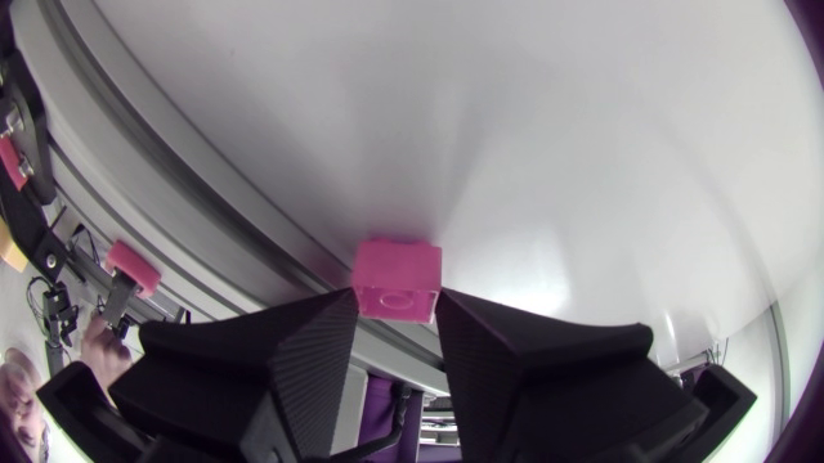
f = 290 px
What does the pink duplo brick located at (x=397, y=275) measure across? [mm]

That'd be about 29 millimetres.

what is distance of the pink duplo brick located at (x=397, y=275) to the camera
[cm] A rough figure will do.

Close to 10 centimetres.

